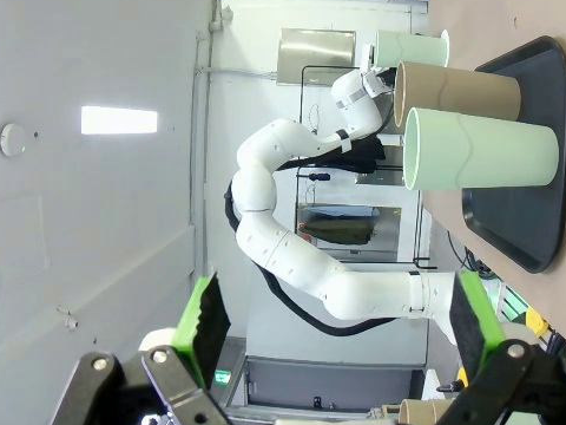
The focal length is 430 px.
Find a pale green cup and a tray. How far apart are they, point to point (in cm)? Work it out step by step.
Pale green cup: pixel (453, 151), depth ≈ 40.1 cm
Tray: pixel (519, 220), depth ≈ 49.9 cm
Difference in the image plane ≈ 14.3 cm
Depth difference = 49.9 − 40.1 = 9.8 cm
Total distance = √(difference in the image plane² + depth difference²) = √(14.3² + 9.8²) = 17.3 cm
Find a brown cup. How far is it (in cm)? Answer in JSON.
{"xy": [425, 86], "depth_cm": 50.2}
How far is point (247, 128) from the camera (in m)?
4.444
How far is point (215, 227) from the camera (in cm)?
441.8
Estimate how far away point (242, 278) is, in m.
4.391
